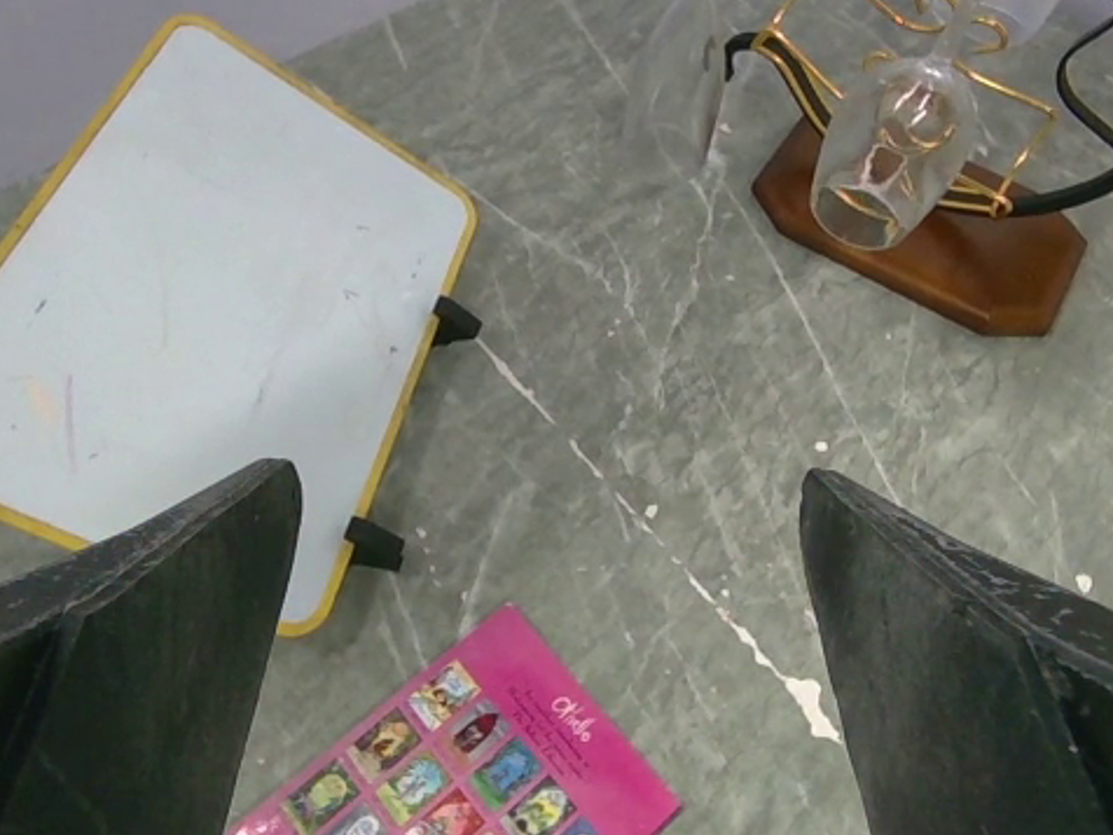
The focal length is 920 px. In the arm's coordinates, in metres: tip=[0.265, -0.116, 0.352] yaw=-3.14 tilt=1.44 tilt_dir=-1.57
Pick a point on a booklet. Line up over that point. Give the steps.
Booklet: at (482, 801)
Where the gripper would land: (539, 798)
Error right in the picture ≈ -0.026 m
Error up in the picture ≈ -0.002 m
Picture right, in the arm's axes = (cos(yaw), sin(yaw)) = (cos(-3.14), sin(-3.14)) = (-1.000, -0.002)
Picture up, in the arm's axes = (-sin(yaw), cos(yaw)) = (0.002, -1.000)
Move = error right × picture right + error up × picture up = -0.026 × (-1.000, -0.002) + (-0.002) × (0.002, -1.000) = (0.026, 0.002) m
New position = tip + move = (0.265, -0.116) + (0.026, 0.002) = (0.291, -0.114) m
Length of the move = √(0.026² + 0.002²) = 0.026 m
Lined up already (within 0.02 m)? 0.026 ≥ 0.02, so no
